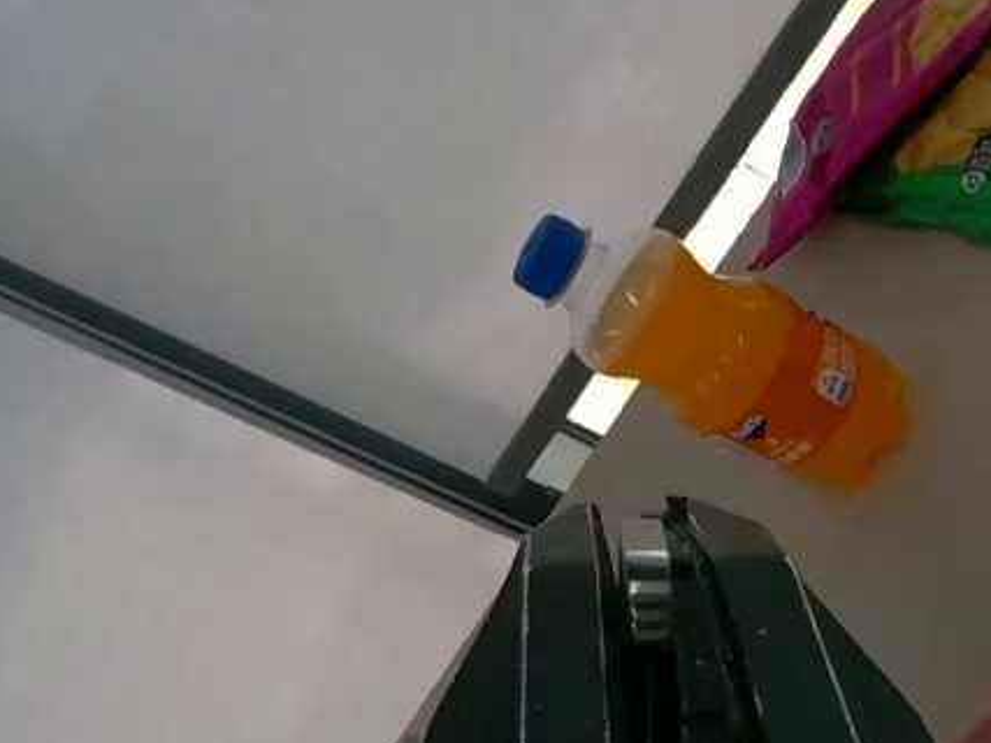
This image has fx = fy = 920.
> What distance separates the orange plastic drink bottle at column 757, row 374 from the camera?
Depth: 33 centimetres.
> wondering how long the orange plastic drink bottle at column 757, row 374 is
around 16 centimetres
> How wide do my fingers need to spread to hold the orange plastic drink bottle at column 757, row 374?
It measures about 5 centimetres.
